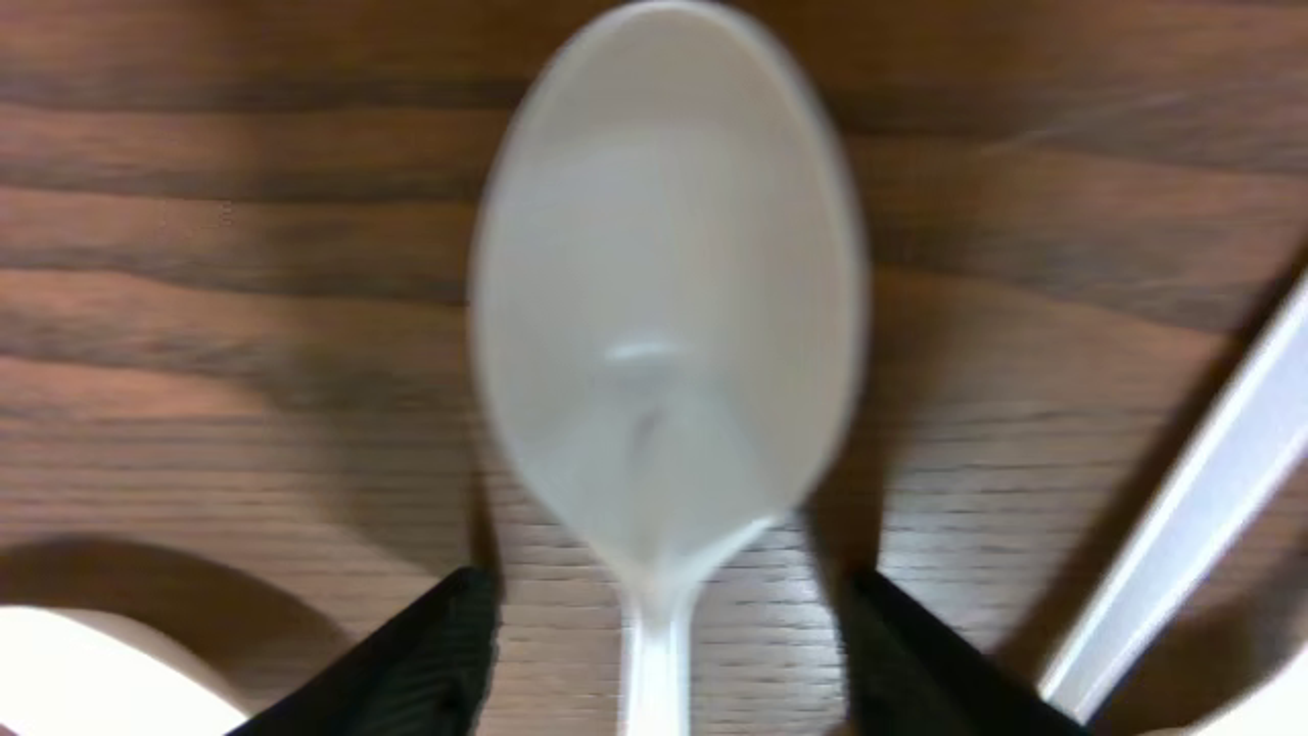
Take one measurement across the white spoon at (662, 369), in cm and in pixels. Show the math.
Real size ~ 4.4 cm
Edges: (479, 369), (859, 369)
Size in pixels = 859 - 479 = 380 px
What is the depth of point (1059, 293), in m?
0.072
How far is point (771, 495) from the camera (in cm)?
7.9
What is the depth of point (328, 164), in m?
0.069
